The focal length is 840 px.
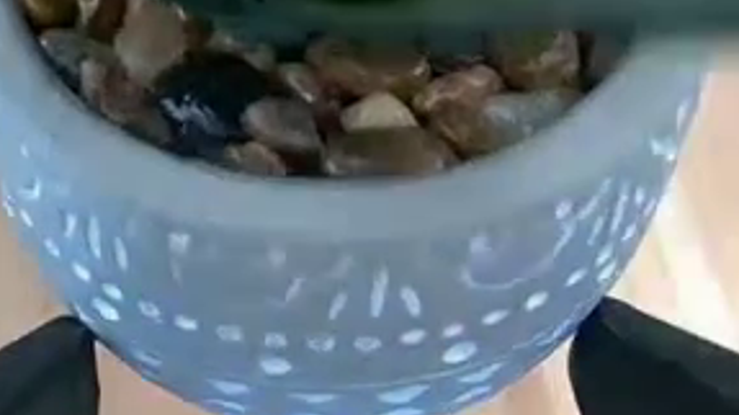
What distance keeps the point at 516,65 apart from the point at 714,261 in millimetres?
128

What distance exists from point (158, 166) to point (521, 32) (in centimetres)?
3.5

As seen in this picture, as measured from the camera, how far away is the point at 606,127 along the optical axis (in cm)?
7.0

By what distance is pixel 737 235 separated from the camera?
194mm

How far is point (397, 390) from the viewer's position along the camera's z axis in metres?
0.078

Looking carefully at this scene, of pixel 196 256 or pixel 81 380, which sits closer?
pixel 196 256

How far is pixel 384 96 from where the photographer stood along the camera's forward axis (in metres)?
0.078

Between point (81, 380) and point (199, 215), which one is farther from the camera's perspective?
point (81, 380)

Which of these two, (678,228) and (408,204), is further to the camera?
(678,228)

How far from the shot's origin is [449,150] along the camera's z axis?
0.257 feet

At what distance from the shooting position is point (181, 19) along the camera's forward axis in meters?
0.079

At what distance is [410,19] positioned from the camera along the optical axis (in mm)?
74

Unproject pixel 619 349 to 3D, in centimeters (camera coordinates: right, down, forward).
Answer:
(2.7, 1.6, 9.7)

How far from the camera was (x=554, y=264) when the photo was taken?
0.073 m

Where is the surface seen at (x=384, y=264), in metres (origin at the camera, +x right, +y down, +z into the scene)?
(0.001, 0.004, 0.066)

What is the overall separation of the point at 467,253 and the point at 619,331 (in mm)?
39

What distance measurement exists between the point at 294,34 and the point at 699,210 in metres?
0.140
